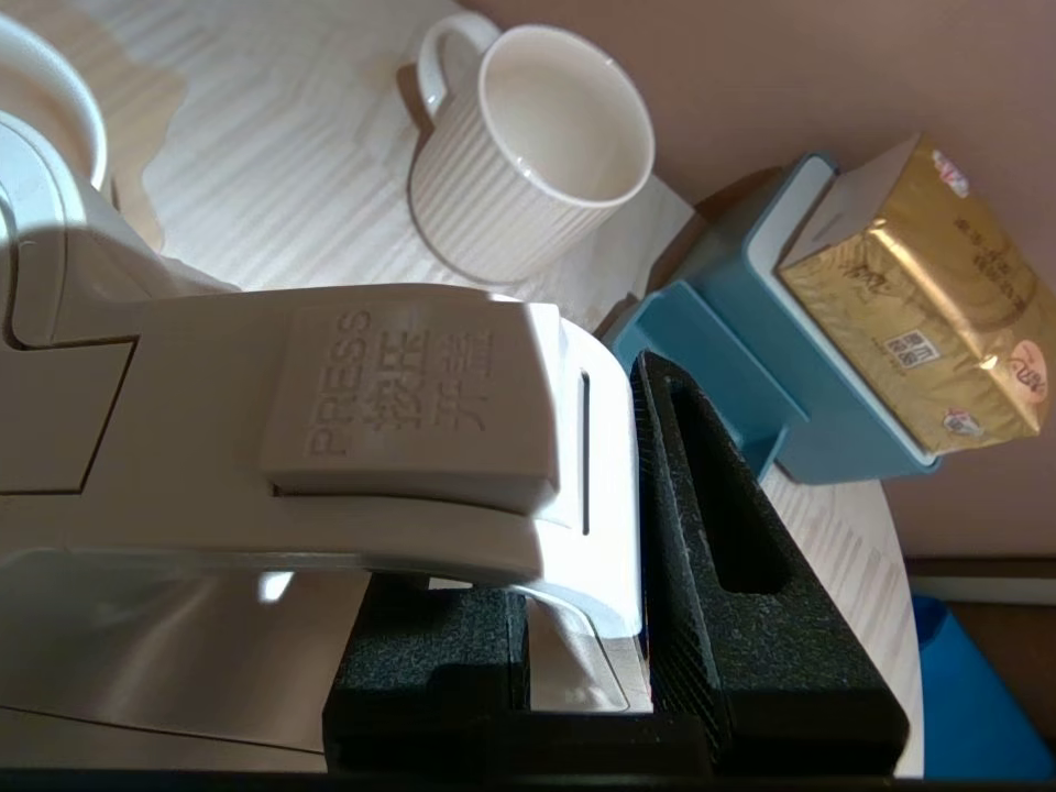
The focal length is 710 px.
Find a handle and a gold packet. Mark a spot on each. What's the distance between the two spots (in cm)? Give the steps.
Handle: at (431, 69), depth ≈ 34.3 cm
Gold packet: at (911, 278), depth ≈ 31.6 cm
Offset across the image ≈ 24.2 cm
Depth offset = 34.3 - 31.6 = 2.7 cm
Distance = √(offset across the image² + depth offset²) = √(24.2² + 2.7²) = 24.4 cm
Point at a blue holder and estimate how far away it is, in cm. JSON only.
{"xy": [725, 322], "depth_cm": 38.3}
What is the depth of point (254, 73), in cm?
32.5
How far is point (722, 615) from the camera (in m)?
0.076
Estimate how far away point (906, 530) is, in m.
0.739
